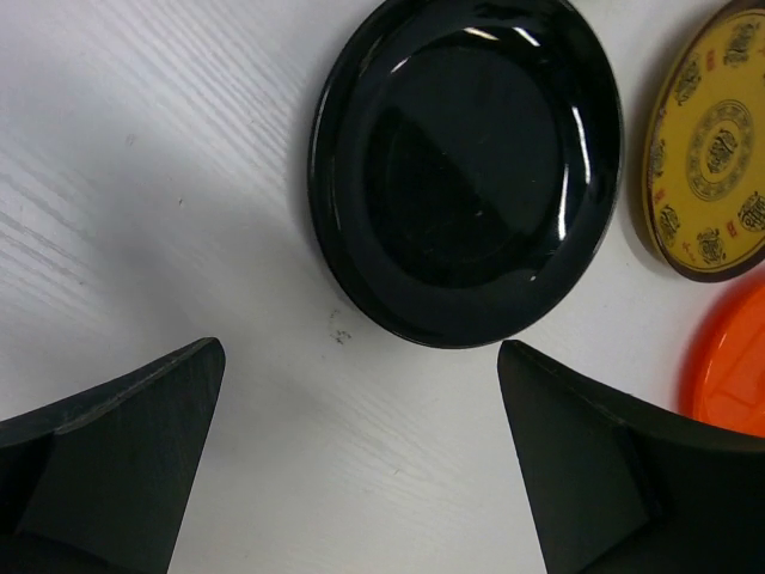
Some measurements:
Toward the orange plate located at (x=726, y=361), does the black plate located at (x=466, y=158) need to move up or down in the image? -> down
For alignment with the gripper, which side of the frame should the black plate located at (x=466, y=158) be shifted toward? -> left
In relation to the orange plate located at (x=726, y=361), is the black plate located at (x=466, y=158) right or left in the image? -> left
Looking at this image, if the gripper moves 50 mm forward, will the fingertips stop short of the orange plate located at (x=726, y=361)? True or false? -> true
The black plate located at (x=466, y=158) is the target. Does the orange plate located at (x=726, y=361) need to go farther from the camera or closer to it to reach it? Answer with one word. -> closer
